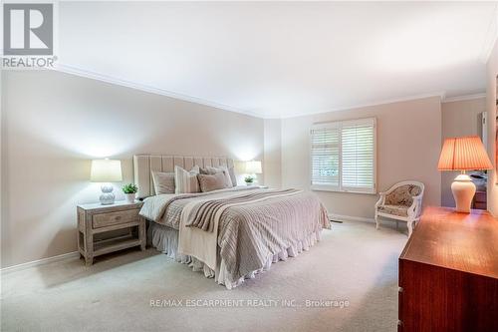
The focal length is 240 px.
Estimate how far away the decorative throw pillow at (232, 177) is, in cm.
477.9
